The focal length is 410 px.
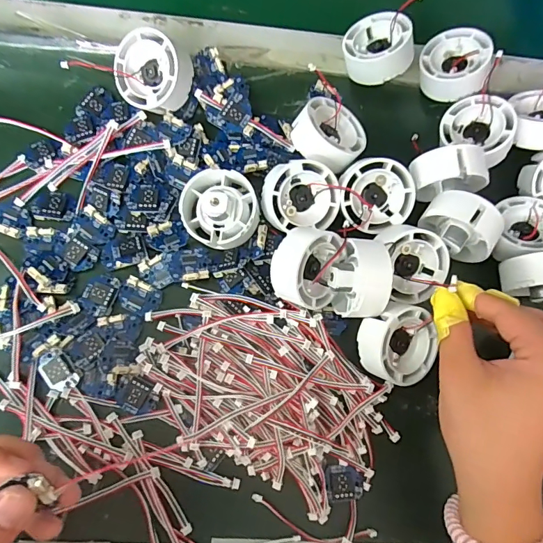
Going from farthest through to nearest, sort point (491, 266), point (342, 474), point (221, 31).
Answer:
point (221, 31) → point (491, 266) → point (342, 474)

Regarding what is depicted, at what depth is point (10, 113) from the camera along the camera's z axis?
32.6cm

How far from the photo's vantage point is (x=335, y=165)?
1.018ft

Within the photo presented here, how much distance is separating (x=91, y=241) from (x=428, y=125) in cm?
28.7

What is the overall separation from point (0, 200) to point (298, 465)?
28.0 centimetres

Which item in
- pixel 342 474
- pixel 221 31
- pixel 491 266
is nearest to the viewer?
pixel 342 474

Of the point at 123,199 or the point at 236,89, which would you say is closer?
the point at 123,199

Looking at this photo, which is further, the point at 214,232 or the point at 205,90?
the point at 205,90

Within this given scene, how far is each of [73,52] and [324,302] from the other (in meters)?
0.274

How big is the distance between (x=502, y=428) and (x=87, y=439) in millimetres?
242

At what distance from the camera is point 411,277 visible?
0.302 metres

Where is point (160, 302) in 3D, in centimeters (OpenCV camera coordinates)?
(-8.0, 2.2, 29.7)

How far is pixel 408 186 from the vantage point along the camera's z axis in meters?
0.301

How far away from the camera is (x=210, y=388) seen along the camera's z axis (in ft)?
0.893

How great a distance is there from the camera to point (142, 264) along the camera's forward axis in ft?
0.967

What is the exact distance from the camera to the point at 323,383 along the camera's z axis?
0.281 meters

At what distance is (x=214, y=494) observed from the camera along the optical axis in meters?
0.305

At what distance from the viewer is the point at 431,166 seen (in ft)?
0.984

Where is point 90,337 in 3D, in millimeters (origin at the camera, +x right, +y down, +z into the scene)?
(-122, 45, 280)

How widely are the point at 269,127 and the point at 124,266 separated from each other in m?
0.156

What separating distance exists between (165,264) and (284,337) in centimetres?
10.0

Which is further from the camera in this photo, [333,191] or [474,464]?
[333,191]

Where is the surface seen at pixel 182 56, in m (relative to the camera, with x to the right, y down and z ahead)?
(-0.066, -0.159, 0.307)
